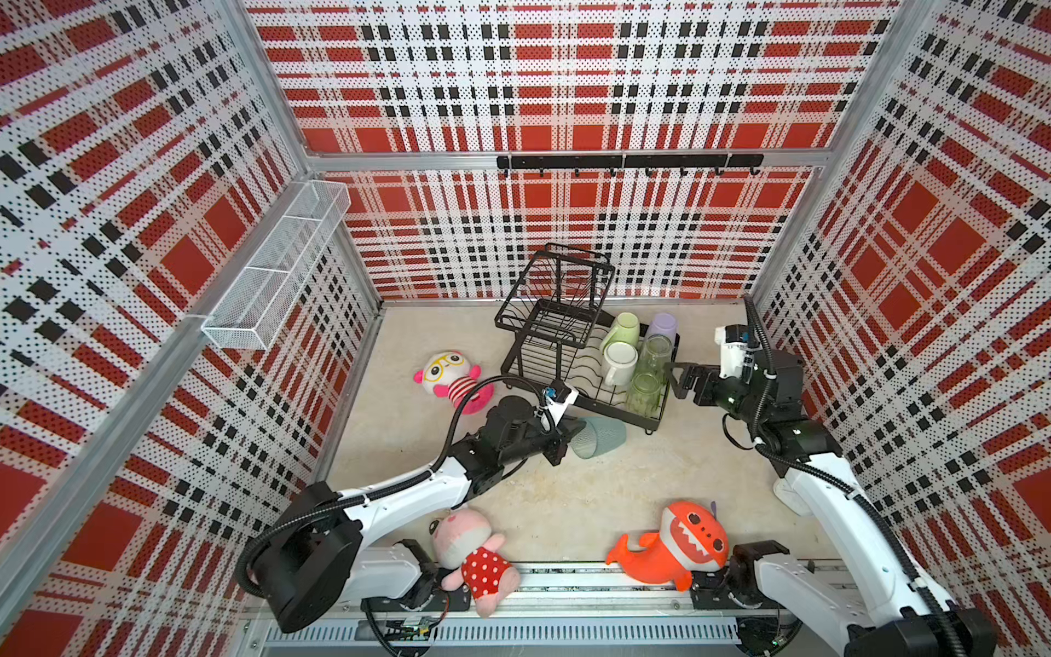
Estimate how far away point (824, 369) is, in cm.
97.4
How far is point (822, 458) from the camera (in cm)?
50.9
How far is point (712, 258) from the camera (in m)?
1.18
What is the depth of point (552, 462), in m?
0.72
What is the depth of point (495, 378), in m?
0.71
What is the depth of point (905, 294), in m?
0.74
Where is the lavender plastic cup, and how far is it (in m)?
(663, 323), 0.979 m
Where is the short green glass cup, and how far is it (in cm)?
(646, 404), 93.5 cm
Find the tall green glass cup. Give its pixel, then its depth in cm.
(651, 372), 92.6 cm
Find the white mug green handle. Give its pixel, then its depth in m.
(626, 328), 1.011 m
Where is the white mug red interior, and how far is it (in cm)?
(620, 358), 96.6 cm
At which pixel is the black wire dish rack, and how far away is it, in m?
(556, 301), 1.127 m
